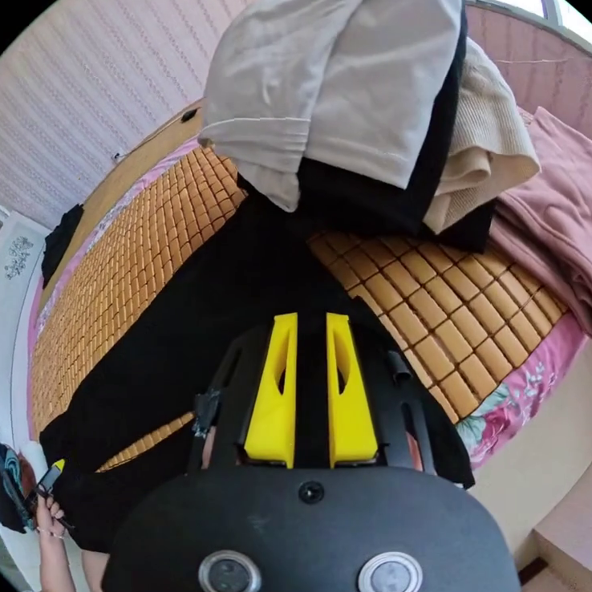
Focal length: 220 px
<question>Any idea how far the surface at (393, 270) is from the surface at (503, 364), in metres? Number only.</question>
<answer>0.176</answer>
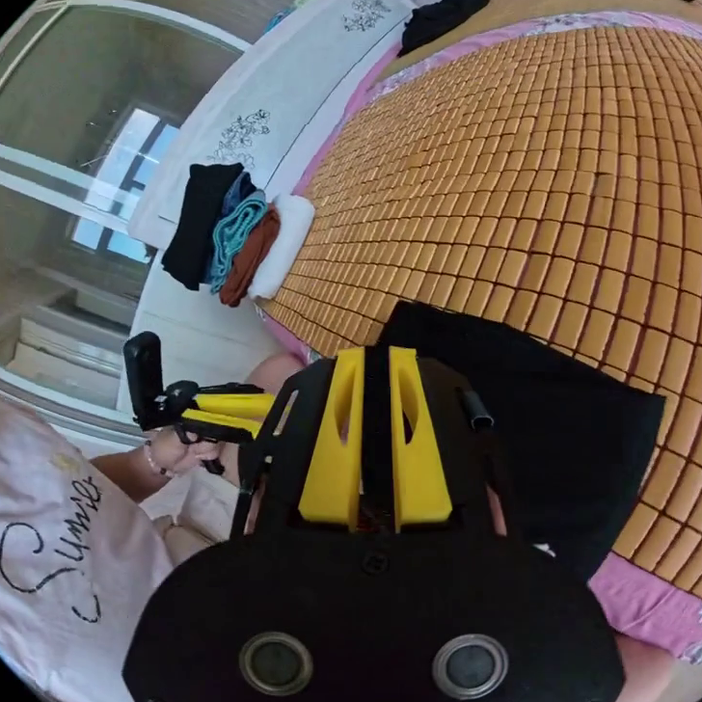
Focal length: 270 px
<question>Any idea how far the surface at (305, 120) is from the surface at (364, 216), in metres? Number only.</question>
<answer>1.016</answer>
